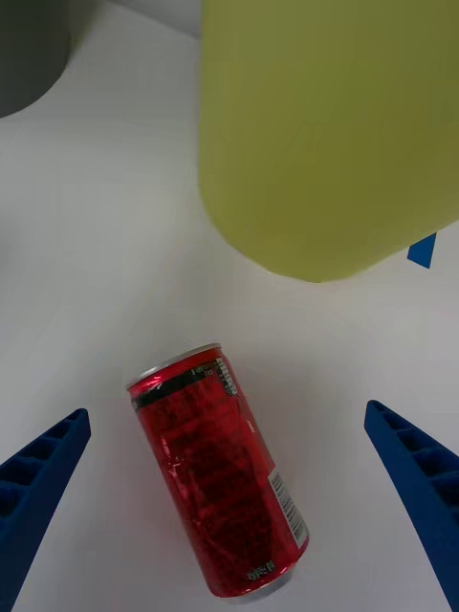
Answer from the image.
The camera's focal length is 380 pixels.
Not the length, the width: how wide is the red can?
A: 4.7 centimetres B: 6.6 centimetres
A
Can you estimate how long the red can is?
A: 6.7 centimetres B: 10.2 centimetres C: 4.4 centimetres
B
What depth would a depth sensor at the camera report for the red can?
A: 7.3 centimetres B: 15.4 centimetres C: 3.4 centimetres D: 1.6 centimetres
B
